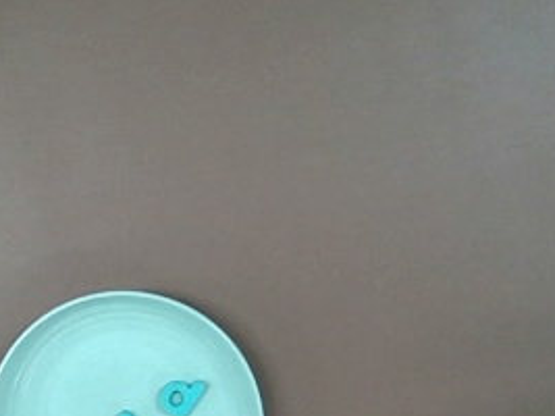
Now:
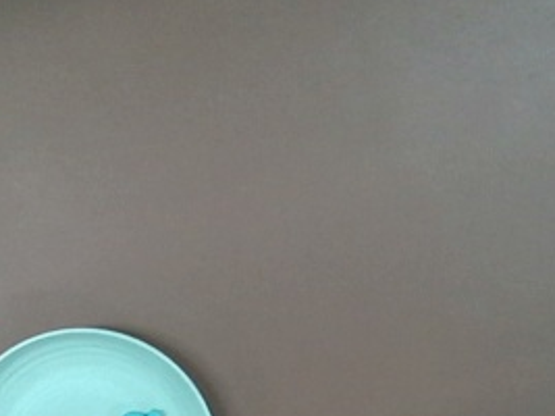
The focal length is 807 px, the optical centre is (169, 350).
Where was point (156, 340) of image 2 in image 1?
[207, 308]
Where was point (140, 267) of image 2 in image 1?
[194, 232]
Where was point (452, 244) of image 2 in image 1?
[516, 230]
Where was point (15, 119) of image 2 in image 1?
[75, 70]
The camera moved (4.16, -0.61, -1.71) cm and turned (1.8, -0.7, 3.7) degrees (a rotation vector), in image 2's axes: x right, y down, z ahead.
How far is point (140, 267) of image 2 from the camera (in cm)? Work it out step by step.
In image 1: (194, 232)
Lens distortion: small
With the camera's turn undone = (194, 232) rotated by (-1.8, 0.7, -3.7) degrees = (197, 256)
Parallax in x = 197 − 140 = 57 px
Pixels from centre = 197 − 169 = 28 px
Depth = (focal length × move right − pixels from centre × move ahead) / parallax = (807 × 4.16 − 28 × (-1.71)) / 57 = (3357.12 − (-47.88)) / 57 = 3405 / 57 = 59.7 cm
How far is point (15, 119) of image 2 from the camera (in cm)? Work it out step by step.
In image 1: (75, 70)
Lens distortion: small
With the camera's turn undone = (75, 70) rotated by (-1.8, 0.7, -3.7) degrees = (69, 105)
Parallax in x = 69 − 15 = 54 px
Pixels from centre = 69 − 169 = -100 px
Depth = (focal length × move right − pixels from centre × move ahead) / parallax = (807 × 4.16 − (-100) × (-1.71)) / 54 = (3357.12 − 171) / 54 = 3186.12 / 54 = 59.0 cm
